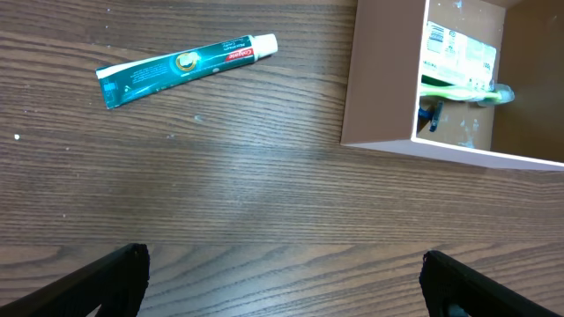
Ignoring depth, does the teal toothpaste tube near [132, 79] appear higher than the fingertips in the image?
Yes
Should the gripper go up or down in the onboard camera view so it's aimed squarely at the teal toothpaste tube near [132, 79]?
Up
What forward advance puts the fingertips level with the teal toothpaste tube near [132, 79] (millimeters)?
158 millimeters
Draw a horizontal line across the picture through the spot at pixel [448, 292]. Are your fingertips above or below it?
Above
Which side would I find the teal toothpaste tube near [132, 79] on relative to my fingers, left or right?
Left
